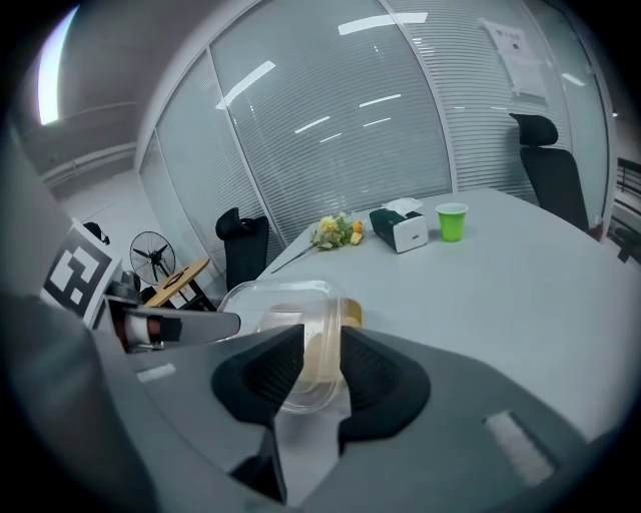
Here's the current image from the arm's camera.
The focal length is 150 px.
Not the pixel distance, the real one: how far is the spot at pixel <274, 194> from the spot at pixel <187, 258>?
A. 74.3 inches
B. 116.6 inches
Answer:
A
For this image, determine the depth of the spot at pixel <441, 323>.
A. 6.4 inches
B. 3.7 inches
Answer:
A
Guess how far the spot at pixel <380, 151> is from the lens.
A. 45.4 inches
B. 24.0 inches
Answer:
B
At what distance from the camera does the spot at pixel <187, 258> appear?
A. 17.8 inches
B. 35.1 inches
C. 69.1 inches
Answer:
C
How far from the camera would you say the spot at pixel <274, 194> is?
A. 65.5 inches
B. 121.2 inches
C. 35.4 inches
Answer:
C
